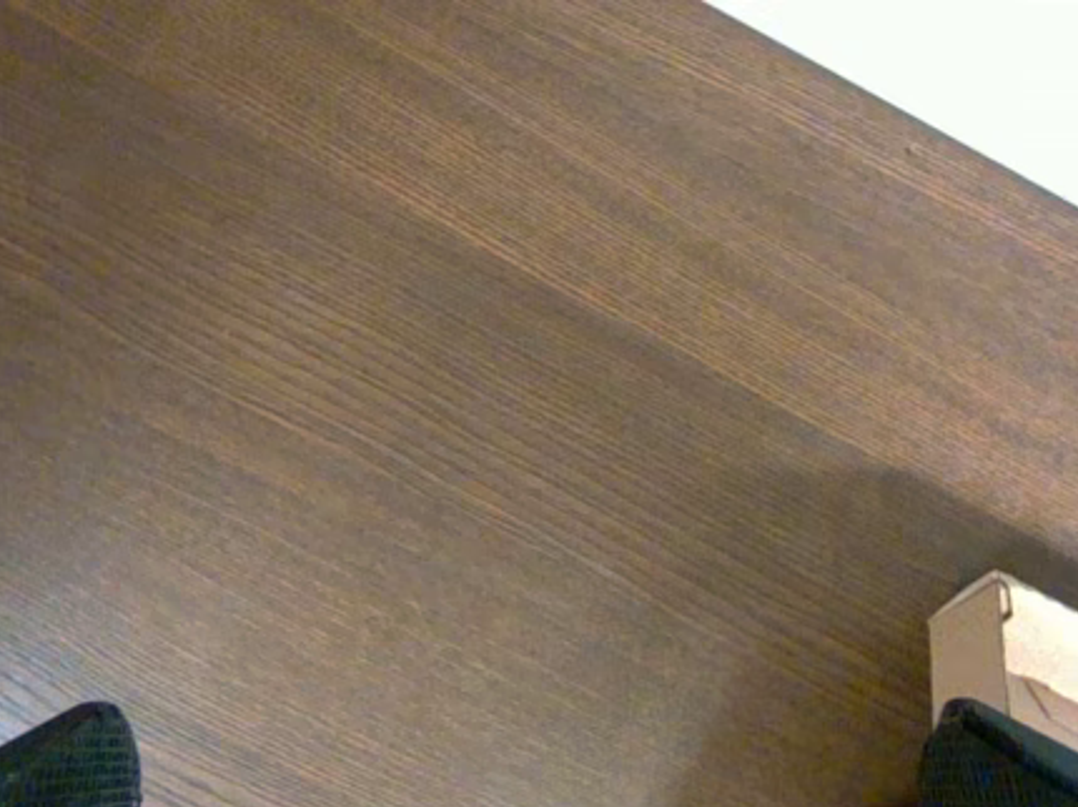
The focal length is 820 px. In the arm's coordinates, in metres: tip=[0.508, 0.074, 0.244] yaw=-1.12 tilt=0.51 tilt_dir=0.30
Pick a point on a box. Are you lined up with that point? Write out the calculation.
Box: pixel (1029, 660)
Spot straight below the gripper: (491, 561)
Error right in the image: about 0.222 m
Error up in the image: about -0.037 m
Image right, in the arm's axes = (cos(yaw), sin(yaw)) = (cos(-1.12), sin(-1.12)) = (0.436, -0.900)
Image up, in the arm's axes = (-sin(yaw), cos(yaw)) = (0.900, 0.436)
Move = error right * image right + error up * image up = 0.222 * (0.436, -0.900) + (-0.037) * (0.900, 0.436) = (0.063, -0.216) m
Goal = tip + move = (0.508, 0.074) + (0.063, -0.216) = (0.571, -0.142) m
Distance to move = sqrt(0.063^2 + (-0.216)^2) = 0.225 m
Lined up (within 0.02 m)? 0.225 >= 0.02, so no
